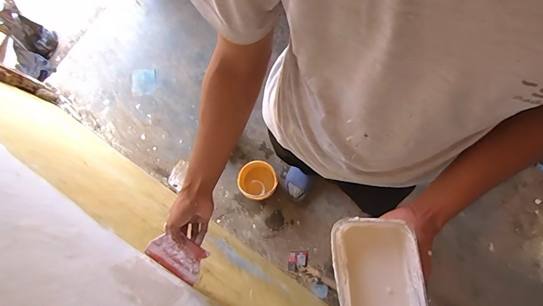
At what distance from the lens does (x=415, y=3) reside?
205mm

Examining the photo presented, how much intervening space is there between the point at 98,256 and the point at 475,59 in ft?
1.934

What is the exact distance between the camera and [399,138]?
370 millimetres

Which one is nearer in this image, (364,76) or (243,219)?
(364,76)

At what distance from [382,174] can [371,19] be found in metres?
0.309

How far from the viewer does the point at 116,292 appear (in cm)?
48.2

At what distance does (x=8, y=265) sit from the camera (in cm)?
38.7

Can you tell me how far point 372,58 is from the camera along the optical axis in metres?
0.268

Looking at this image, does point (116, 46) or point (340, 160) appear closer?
point (340, 160)

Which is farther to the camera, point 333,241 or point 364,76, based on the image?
point 333,241

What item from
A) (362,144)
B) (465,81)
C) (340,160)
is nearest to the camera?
(465,81)

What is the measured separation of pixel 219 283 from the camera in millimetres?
763

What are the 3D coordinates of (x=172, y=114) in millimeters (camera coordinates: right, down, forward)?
(-460, -178, 1507)

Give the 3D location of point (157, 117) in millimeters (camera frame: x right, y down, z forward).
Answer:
(-525, -164, 1499)

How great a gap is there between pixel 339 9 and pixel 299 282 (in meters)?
1.311

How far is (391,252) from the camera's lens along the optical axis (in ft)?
1.627

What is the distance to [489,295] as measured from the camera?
132.3 centimetres

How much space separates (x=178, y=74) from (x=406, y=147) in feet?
4.366

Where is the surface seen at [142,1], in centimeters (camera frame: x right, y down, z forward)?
(-62.9, -74.3, 159.1)

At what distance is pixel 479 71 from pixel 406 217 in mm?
296

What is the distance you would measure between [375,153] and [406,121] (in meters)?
0.095

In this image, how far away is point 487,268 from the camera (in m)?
1.337

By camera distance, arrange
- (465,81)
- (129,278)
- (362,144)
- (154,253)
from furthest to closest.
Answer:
(154,253) → (129,278) → (362,144) → (465,81)
